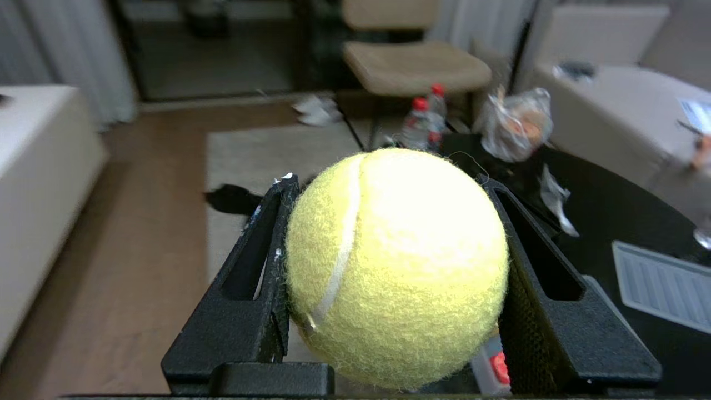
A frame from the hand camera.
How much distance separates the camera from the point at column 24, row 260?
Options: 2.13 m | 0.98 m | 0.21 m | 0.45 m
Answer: 0.98 m
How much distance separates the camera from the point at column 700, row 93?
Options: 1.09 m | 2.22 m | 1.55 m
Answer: 1.55 m
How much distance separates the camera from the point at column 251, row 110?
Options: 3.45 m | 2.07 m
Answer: 2.07 m
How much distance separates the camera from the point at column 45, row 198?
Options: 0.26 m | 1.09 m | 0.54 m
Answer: 1.09 m
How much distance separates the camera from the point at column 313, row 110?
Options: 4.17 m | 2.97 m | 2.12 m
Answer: 2.12 m
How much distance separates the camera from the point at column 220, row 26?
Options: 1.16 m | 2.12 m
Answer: 2.12 m
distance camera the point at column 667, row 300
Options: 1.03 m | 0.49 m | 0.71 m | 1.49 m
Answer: 0.71 m
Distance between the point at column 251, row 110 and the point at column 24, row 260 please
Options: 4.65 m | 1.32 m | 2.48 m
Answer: 1.32 m
